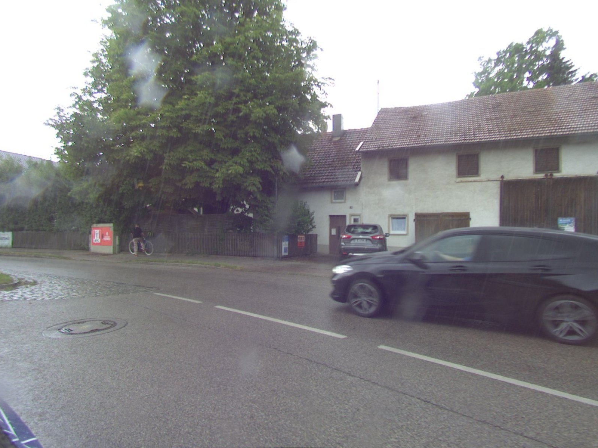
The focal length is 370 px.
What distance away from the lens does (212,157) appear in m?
14.4

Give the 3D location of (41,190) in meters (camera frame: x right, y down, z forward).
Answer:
(-15.47, -1.93, 22.17)

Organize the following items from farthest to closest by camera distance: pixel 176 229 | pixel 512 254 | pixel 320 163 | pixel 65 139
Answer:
pixel 320 163 → pixel 176 229 → pixel 65 139 → pixel 512 254

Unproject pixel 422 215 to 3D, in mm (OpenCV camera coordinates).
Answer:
(5902, -374, 17883)

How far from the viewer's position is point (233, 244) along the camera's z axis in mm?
16719

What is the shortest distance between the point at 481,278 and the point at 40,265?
638 inches

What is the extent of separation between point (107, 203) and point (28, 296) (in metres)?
11.8

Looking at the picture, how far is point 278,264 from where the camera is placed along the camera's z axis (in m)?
14.7

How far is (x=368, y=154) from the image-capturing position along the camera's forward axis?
62.3ft

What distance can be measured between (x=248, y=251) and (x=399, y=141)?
900 centimetres

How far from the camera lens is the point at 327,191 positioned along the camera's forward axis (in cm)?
1986

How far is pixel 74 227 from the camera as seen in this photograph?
21.7 metres

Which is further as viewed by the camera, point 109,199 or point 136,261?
point 109,199

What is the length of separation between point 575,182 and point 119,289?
17.3 metres

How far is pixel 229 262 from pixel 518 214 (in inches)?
492

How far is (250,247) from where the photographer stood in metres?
16.2

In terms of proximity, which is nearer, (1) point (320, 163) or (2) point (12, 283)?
(2) point (12, 283)

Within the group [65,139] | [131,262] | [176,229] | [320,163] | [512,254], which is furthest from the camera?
[320,163]

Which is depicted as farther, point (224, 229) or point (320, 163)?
point (320, 163)

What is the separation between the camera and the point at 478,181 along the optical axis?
1696 centimetres

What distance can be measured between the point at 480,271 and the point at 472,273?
110 mm

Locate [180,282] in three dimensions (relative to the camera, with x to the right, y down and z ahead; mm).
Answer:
(-3224, 1543, 10091)

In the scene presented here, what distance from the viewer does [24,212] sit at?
2322 centimetres
